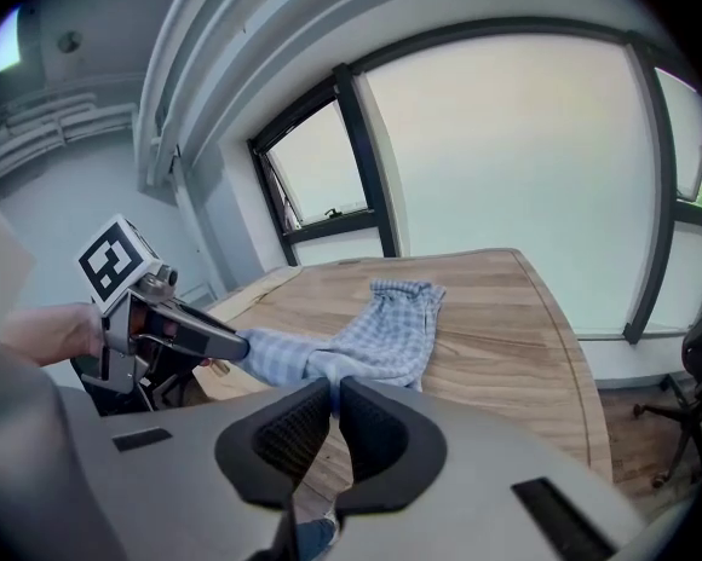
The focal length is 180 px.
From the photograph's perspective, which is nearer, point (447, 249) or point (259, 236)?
point (447, 249)

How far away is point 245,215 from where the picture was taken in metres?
1.22

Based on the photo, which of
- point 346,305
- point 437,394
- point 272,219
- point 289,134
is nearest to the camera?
point 437,394

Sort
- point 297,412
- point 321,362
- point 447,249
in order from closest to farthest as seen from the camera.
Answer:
point 297,412
point 321,362
point 447,249

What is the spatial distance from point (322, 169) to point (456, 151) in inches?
34.25

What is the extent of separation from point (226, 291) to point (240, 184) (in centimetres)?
107.8

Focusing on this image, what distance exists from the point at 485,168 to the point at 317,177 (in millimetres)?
1070

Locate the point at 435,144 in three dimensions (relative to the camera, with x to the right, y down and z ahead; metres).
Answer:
(0.436, -0.691, 0.779)

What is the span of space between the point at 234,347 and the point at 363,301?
37.5 centimetres

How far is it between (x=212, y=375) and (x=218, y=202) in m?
1.55

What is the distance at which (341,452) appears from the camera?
0.571 ft

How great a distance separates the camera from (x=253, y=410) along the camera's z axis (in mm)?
61

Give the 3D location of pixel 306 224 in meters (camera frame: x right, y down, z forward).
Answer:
(-0.377, -0.490, 1.522)

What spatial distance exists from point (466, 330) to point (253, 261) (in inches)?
58.71

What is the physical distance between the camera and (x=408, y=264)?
0.66m

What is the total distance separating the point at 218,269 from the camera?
158.9 centimetres

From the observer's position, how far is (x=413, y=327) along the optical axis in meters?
0.32

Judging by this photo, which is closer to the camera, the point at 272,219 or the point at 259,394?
the point at 259,394

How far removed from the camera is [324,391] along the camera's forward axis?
0.09m

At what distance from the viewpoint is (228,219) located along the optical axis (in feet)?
4.32

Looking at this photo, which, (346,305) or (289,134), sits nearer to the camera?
(346,305)

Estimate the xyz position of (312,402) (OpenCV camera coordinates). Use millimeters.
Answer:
(-18, 61, 80)

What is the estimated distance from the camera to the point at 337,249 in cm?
132.8
